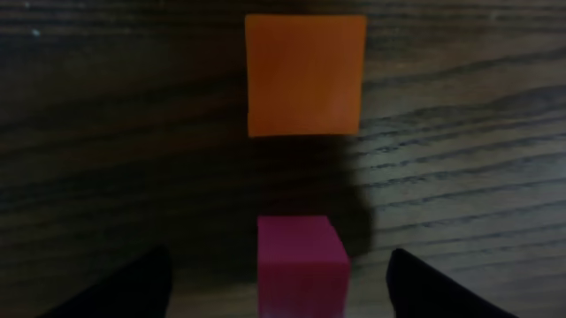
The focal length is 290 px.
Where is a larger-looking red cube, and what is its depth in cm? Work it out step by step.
Position in the image: (303, 261)
Opposite edges: (258, 267), (349, 267)
Size in pixels = 349 - 258 = 91 px
Actual size ≈ 2.5 cm
Distance from the camera = focal length × actual size / size in pixels = 290 × 2.5 / 91 = 8.0 cm
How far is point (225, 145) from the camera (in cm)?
9.3
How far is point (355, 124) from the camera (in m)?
0.067
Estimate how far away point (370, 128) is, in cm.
9.4
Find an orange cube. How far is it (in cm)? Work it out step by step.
Position in the image: (305, 48)
Opposite edges: (248, 75), (362, 75)
Size in pixels = 362 - 248 = 114 px
Actual size ≈ 2.5 cm
Distance from the camera = focal length × actual size / size in pixels = 290 × 2.5 / 114 = 6.4 cm
